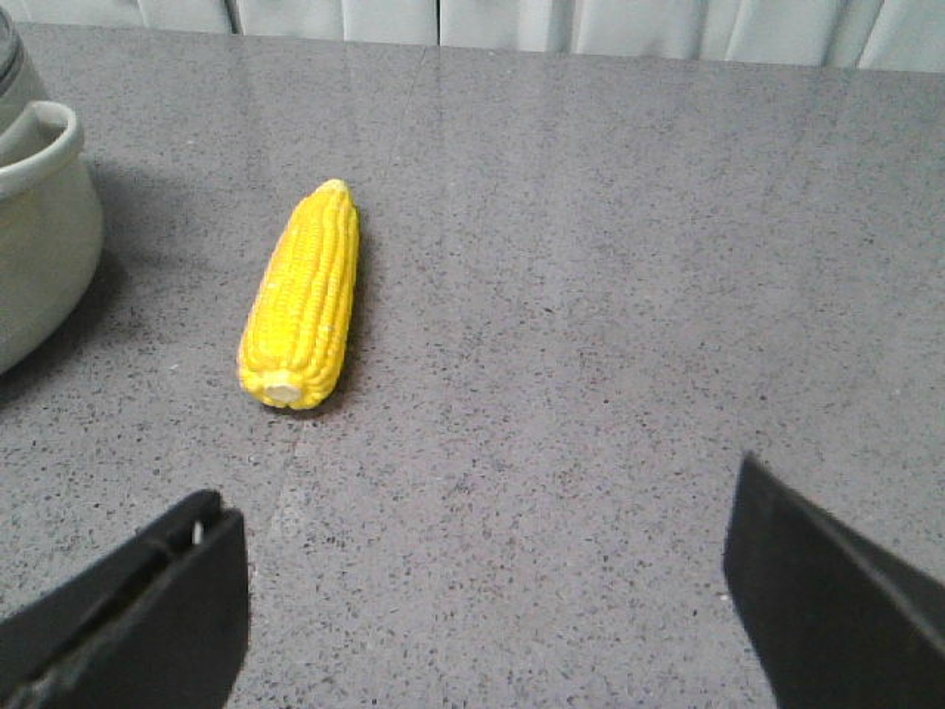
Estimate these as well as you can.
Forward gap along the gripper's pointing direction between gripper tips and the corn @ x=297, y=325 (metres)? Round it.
0.24 m

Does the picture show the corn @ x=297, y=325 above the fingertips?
yes

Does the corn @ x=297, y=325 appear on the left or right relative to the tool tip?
left

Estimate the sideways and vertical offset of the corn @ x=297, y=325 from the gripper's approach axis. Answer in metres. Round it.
0.09 m left, then 0.05 m down

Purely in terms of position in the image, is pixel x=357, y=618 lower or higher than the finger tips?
lower

